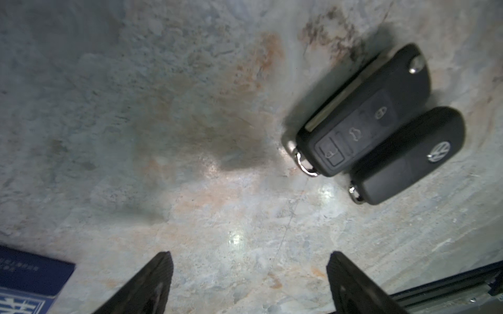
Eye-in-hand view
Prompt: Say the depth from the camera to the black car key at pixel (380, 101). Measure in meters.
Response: about 0.081 m

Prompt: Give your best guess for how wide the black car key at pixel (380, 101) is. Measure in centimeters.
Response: about 3.2 cm

